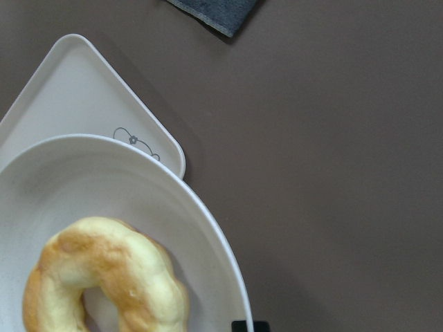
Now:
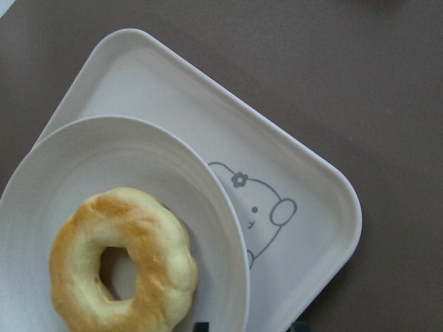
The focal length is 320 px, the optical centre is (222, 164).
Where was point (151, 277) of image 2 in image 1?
moved
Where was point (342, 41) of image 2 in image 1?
[187, 57]
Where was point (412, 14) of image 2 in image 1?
[222, 51]
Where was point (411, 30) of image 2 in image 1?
[220, 60]
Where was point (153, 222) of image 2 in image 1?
moved
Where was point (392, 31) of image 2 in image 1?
[211, 58]
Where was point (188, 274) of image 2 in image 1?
moved
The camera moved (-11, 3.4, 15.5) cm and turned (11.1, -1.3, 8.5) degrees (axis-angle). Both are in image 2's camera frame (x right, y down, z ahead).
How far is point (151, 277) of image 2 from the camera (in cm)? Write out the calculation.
In image 1: it moved, so can't triangulate
Depth ≈ 17.8 cm
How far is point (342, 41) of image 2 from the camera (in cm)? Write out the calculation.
In image 1: (187, 57)
Lens distortion: small
Corrected for the turn = (187, 57) rotated by (-11.1, 1.3, -8.5) degrees = (185, 128)
Disparity in x = 185 - 342 = -157 px
Pixels from centre = 185 - 222 = -37 px
Depth = (focal length * move right - pixels from centre * move ahead) / disparity = (320 * (-11) - (-37) * 15.5) / (-157) = (-3520 - (-573.5)) / (-157) = -2946.5 / (-157) = 18.8 cm
